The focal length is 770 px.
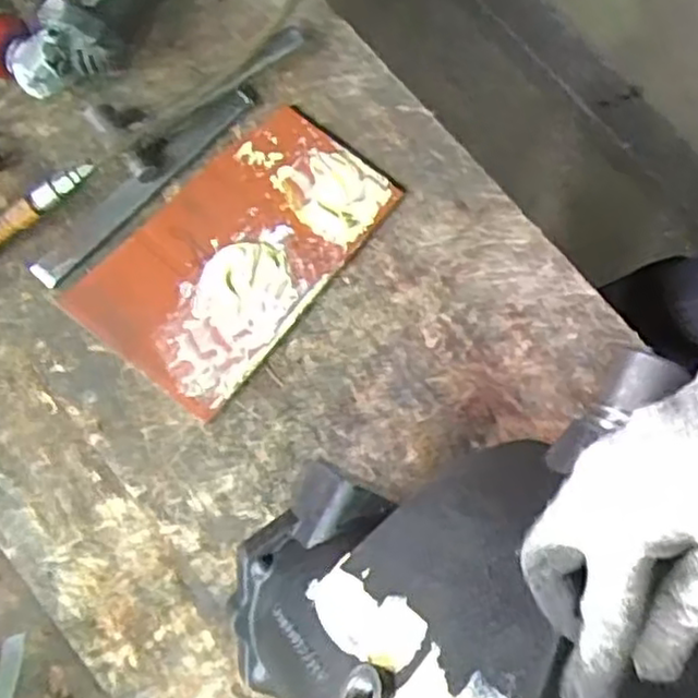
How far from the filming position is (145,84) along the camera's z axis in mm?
844

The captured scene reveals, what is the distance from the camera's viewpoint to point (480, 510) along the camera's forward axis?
45.4 centimetres

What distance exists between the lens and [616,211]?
128.1 centimetres

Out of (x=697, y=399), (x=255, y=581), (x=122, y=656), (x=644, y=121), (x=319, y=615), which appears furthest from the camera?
(x=644, y=121)

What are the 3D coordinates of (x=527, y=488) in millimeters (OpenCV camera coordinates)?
(105, 82, 449)

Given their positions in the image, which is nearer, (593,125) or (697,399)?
(697,399)

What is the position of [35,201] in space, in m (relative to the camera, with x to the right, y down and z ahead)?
(-0.304, -0.144, 0.758)

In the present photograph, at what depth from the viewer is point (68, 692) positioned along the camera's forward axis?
67.4 centimetres

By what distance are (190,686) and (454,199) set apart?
52.1 centimetres

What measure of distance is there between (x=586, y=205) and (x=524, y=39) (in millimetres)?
375

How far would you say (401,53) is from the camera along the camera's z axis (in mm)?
1404

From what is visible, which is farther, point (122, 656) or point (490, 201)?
point (490, 201)

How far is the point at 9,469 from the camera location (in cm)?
71.9

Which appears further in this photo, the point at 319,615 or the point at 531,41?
the point at 531,41

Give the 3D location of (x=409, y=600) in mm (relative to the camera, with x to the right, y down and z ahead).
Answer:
(35, 146, 449)

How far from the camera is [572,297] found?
0.755 meters

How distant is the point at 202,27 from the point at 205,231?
0.268 m

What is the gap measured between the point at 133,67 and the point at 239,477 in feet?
1.499

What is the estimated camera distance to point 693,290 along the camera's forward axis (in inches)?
30.19

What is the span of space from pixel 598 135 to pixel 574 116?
0.197 feet

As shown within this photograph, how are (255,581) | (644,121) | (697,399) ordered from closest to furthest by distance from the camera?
1. (697,399)
2. (255,581)
3. (644,121)

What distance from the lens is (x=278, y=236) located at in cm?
77.1

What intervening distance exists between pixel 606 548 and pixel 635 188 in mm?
1130
